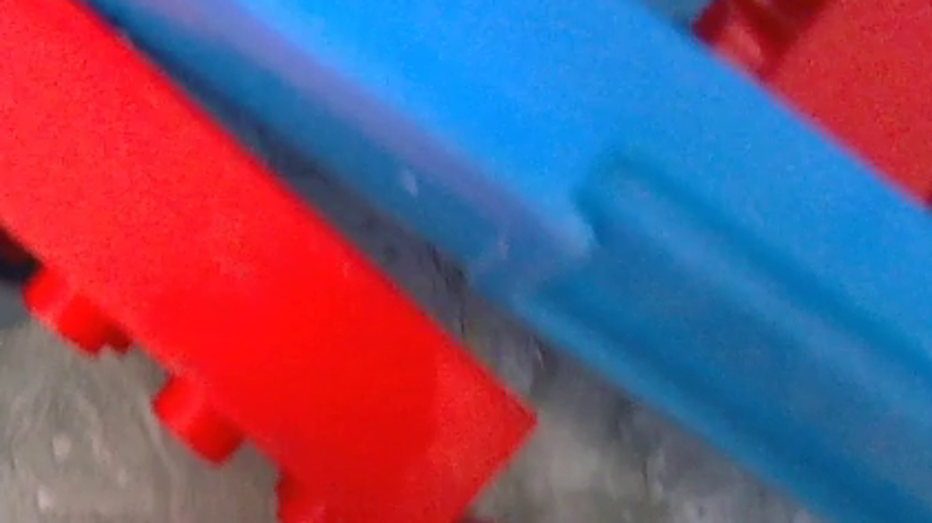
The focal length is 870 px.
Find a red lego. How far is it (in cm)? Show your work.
Pixel: (51, 137)
Endpoints: (135, 338), (277, 181)
Span in pixels = √((277 - 135)² + (338 - 181)²) = 212 px
True span ≈ 1.9 cm
Depth = focal length · true span / span in pixels = 870 · 1.9 / 212 = 7.8 cm
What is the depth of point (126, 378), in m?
0.107
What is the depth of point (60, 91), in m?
0.075
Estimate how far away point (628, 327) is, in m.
0.077
